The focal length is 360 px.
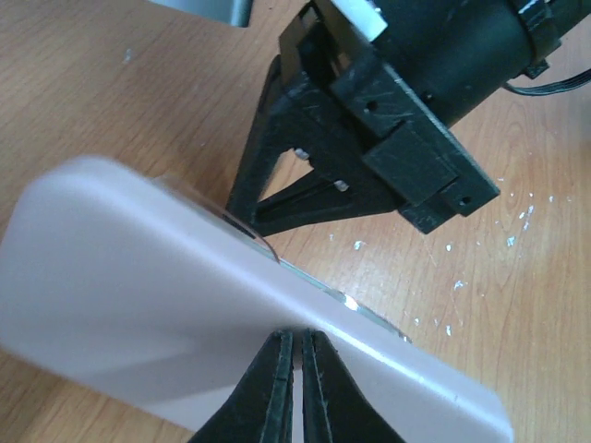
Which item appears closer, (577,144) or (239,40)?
(239,40)

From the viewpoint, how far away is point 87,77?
170 mm

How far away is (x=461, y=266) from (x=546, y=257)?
0.113 metres

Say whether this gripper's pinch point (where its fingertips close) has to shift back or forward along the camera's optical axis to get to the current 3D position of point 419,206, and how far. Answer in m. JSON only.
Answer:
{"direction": "forward", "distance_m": 0.021}

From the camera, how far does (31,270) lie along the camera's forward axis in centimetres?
8.9

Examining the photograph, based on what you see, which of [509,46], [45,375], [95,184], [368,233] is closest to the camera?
[95,184]

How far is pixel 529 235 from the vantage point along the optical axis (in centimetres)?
30.5

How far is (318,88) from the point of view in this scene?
10.8 centimetres

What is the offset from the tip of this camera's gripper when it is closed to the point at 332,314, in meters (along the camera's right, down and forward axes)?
(0.010, -0.010, 0.003)

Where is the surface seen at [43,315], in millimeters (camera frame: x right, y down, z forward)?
(-66, 25, 95)

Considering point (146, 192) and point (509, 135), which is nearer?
point (146, 192)

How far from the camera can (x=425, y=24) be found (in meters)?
0.101

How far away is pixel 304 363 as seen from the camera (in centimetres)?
8.1

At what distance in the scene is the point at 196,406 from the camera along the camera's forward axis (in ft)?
0.367

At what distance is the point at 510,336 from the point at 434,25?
0.238 meters

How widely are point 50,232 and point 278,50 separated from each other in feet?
0.632

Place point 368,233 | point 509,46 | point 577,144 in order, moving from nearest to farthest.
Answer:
point 509,46, point 368,233, point 577,144

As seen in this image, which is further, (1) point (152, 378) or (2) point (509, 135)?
(2) point (509, 135)

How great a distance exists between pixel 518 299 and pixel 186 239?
27.7 cm

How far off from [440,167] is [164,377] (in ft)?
0.328

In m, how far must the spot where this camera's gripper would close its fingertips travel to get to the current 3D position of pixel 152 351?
0.041

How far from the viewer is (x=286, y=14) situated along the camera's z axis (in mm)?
245

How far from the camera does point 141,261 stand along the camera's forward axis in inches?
3.41

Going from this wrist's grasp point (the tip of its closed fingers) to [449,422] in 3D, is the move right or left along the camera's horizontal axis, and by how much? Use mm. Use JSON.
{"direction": "right", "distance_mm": 46}

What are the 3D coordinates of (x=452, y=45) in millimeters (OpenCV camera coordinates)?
(45, -50, 102)

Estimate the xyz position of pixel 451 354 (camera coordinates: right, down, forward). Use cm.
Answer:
(9.9, 8.3, 22.5)

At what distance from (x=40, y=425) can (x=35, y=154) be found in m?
0.105
